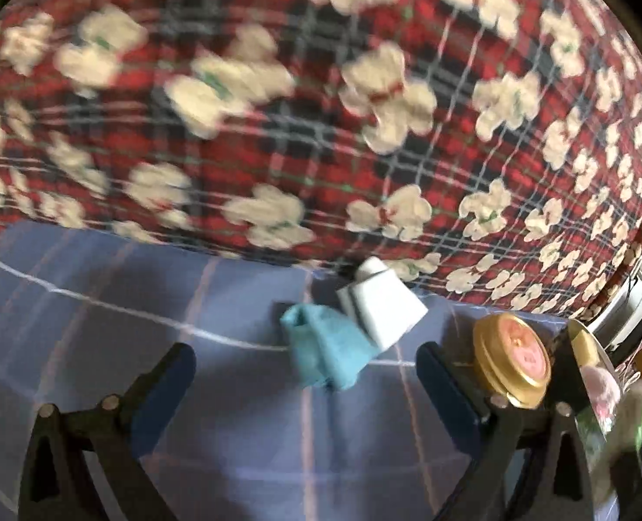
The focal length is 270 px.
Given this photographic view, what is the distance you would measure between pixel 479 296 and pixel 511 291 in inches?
2.83

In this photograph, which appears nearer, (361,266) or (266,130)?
(266,130)

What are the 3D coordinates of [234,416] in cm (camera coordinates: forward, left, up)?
(13.9, 5.2, -9.7)

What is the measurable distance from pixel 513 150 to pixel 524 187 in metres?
0.052

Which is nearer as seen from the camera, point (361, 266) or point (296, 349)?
point (296, 349)

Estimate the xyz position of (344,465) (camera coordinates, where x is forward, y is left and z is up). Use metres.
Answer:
(0.133, -0.017, -0.130)

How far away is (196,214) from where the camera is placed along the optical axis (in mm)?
203

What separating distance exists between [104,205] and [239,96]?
0.176 metres

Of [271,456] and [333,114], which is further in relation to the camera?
[333,114]

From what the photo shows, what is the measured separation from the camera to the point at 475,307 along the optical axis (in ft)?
1.079

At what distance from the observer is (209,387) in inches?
5.81

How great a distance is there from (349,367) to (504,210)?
0.218 meters

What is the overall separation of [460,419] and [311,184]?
173mm

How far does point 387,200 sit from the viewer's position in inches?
8.14

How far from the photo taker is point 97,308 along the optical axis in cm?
15.1

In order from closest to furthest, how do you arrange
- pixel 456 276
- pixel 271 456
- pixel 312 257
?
pixel 271 456 < pixel 312 257 < pixel 456 276

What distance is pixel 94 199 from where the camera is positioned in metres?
0.187

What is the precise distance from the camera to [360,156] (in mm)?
179

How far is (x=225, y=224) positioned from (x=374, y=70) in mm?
167

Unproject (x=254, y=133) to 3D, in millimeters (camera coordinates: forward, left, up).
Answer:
(159, 43, 85)

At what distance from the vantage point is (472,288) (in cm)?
32.4

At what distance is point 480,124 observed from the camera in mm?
160

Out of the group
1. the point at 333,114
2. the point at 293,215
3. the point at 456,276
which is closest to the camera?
the point at 333,114
